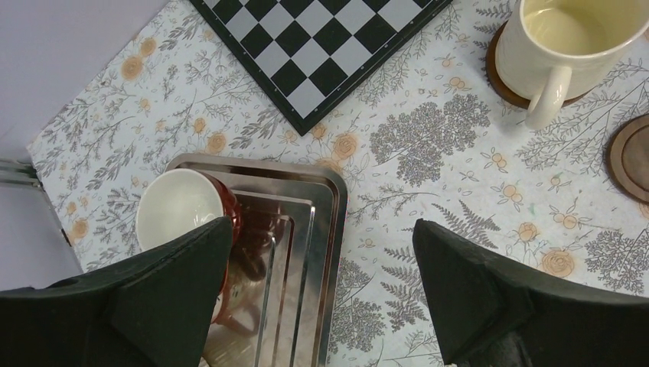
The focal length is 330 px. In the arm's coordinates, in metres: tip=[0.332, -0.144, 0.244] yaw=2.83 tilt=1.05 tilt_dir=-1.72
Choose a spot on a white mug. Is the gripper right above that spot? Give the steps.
White mug: pixel (566, 37)
Spot straight below the gripper: (380, 234)
Gap right in the image ≈ 0.191 m
Gap up in the image ≈ 0.191 m
Image right, in the arm's axes = (cos(yaw), sin(yaw)) = (cos(2.83), sin(2.83)) = (-0.952, 0.307)
Image up, in the arm's axes = (-sin(yaw), cos(yaw)) = (-0.307, -0.952)
Move = gap right * image right + gap up * image up = 0.191 * (-0.952, 0.307) + 0.191 * (-0.307, -0.952) = (-0.240, -0.123) m
Goal = tip + move = (0.332, -0.144) + (-0.240, -0.123) = (0.092, -0.267) m
Length of the move = sqrt((-0.240)^2 + (-0.123)^2) = 0.270 m
Lined up (within 0.02 m)? 0.270 >= 0.02, so no
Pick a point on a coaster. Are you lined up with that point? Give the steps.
Coaster: pixel (627, 153)
Spot straight below the gripper: (380, 234)
Gap right in the image ≈ 0.236 m
Gap up in the image ≈ 0.075 m
Image right, in the arm's axes = (cos(yaw), sin(yaw)) = (cos(2.83), sin(2.83)) = (-0.952, 0.307)
Image up, in the arm's axes = (-sin(yaw), cos(yaw)) = (-0.307, -0.952)
Move = gap right * image right + gap up * image up = 0.236 * (-0.952, 0.307) + 0.075 * (-0.307, -0.952) = (-0.248, 0.001) m
Goal = tip + move = (0.332, -0.144) + (-0.248, 0.001) = (0.084, -0.143) m
Length of the move = sqrt((-0.248)^2 + 0.001^2) = 0.248 m
Lined up (within 0.02 m)? 0.248 >= 0.02, so no
